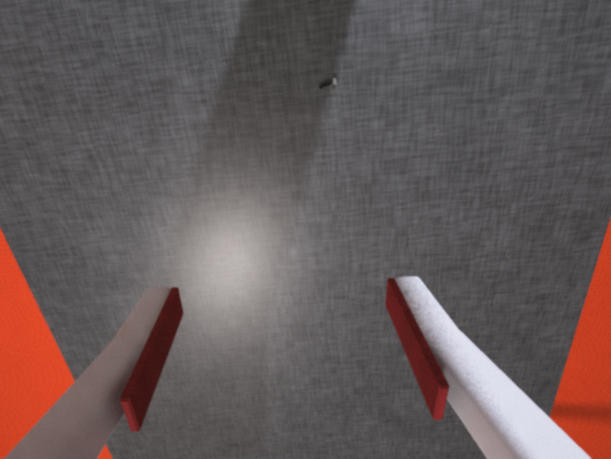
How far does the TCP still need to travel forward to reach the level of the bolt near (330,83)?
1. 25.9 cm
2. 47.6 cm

1

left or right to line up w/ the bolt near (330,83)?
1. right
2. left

1

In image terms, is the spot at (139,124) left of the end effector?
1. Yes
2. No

1

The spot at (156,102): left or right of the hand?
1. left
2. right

1

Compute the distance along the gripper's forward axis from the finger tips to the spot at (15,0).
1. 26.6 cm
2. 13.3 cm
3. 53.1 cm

1

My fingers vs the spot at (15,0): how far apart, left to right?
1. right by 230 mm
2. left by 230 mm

2

